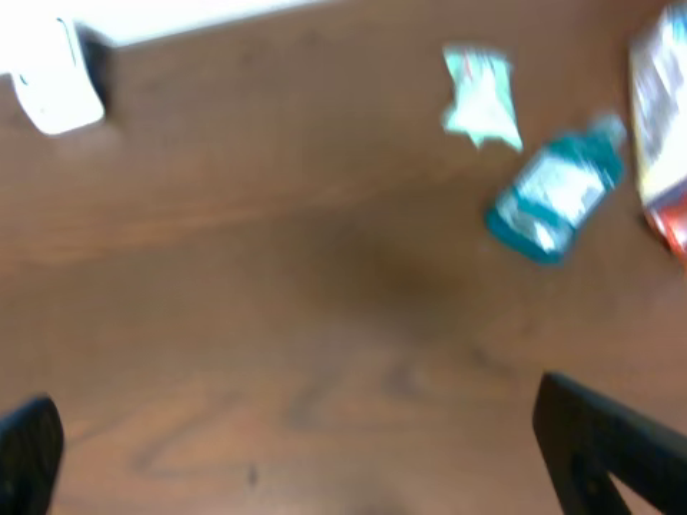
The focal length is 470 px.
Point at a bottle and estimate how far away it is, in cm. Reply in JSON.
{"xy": [554, 193], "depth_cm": 43.1}
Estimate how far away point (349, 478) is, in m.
0.378
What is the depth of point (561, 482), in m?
0.085
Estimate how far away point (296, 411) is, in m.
0.408
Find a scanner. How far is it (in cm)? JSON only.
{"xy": [57, 86], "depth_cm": 54.6}
